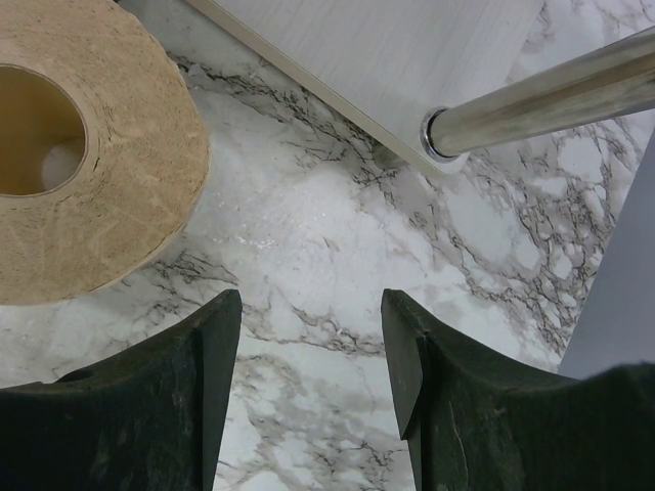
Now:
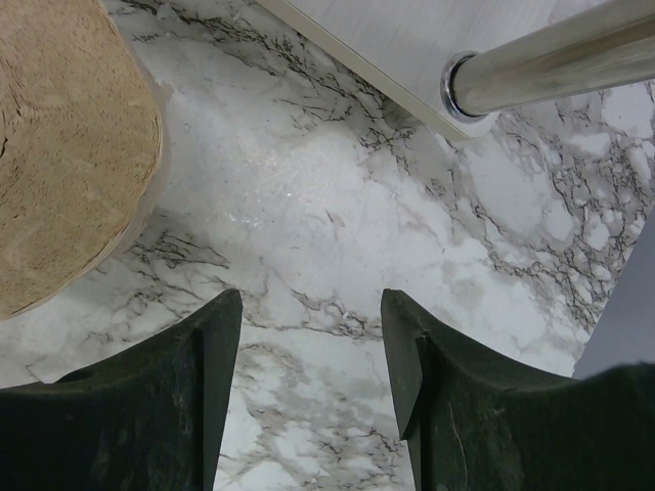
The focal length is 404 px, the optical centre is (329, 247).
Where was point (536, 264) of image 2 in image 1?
[509, 290]
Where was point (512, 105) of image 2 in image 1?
[480, 148]
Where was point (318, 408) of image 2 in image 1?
[314, 420]
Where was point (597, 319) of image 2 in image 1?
[566, 343]
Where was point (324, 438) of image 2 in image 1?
[319, 449]
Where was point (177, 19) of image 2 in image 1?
[204, 76]
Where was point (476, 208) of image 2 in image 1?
[453, 238]
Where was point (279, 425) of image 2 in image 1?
[278, 434]
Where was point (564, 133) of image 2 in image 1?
[527, 176]
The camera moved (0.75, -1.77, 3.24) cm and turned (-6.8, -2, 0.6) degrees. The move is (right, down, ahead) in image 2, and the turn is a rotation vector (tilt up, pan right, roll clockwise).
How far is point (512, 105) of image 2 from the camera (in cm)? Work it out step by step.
In image 1: (480, 148)
Lens distortion: small
Corrected for the turn = (480, 148) rotated by (6.8, 2, -0.6) degrees = (501, 92)
Parallax in y = 92 - 105 = -13 px
Pixels from centre = 92 - 247 = -155 px
Depth = (focal length × move down - pixels from centre × move ahead) / parallax = (404 × (-1.77) - (-155) × 3.24) / (-13) = (-715.08 - (-502.2)) / (-13) = -212.88 / (-13) = 16.4 cm
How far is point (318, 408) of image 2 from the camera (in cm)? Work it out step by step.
In image 1: (314, 420)
Lens distortion: small
Corrected for the turn = (314, 420) rotated by (6.8, 2, -0.6) degrees = (330, 366)
Parallax in y = 366 - 408 = -42 px
Pixels from centre = 366 - 247 = 119 px
Depth = (focal length × move down - pixels from centre × move ahead) / parallax = (404 × (-1.77) - 119 × 3.24) / (-42) = (-715.08 - 385.56) / (-42) = -1100.64 / (-42) = 26.2 cm
